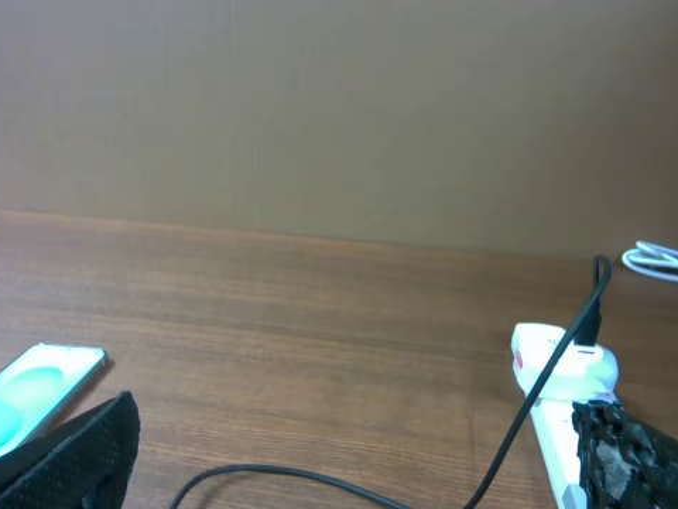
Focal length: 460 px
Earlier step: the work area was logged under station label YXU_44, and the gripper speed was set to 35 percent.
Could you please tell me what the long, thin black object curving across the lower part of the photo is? It is a black cable.
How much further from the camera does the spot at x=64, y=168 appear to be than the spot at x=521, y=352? Behind the spot at x=521, y=352, at a greater camera distance, sits the spot at x=64, y=168, by 0.314 m.
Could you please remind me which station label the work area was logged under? The work area was logged under station label YXU_44.
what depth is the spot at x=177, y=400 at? The range from the camera to the spot at x=177, y=400 is 0.357 m.
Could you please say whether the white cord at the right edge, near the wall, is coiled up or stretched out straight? The white cord is coiled up.
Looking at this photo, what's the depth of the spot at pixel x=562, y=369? The scene depth at the spot at pixel x=562, y=369 is 0.325 m.
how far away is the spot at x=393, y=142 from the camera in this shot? From the viewpoint of this photo, the spot at x=393, y=142 is 0.591 m away.
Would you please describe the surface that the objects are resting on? They are resting on a brown surface with a wood-grain look.
